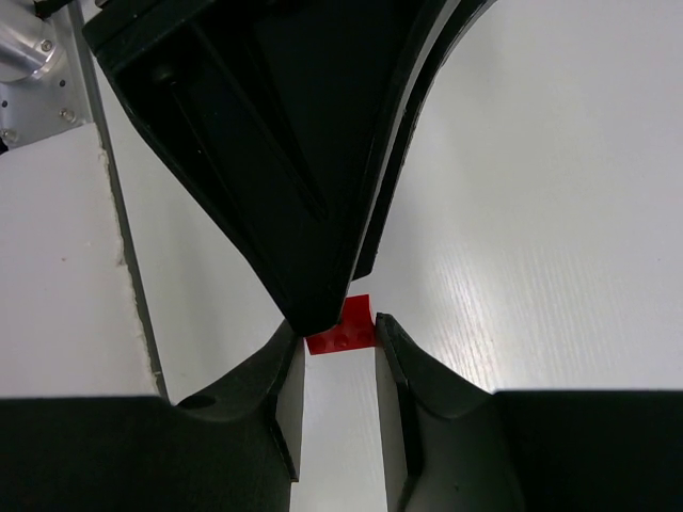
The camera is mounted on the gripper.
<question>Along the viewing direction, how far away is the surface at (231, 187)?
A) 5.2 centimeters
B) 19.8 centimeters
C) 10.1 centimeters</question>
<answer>C</answer>
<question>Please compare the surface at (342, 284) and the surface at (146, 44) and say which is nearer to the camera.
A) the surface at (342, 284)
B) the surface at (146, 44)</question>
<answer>B</answer>
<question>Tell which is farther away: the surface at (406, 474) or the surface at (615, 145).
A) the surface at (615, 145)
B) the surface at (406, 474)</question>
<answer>A</answer>
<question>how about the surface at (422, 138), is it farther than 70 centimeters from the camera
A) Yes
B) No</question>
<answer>B</answer>
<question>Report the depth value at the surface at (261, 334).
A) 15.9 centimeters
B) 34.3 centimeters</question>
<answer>B</answer>
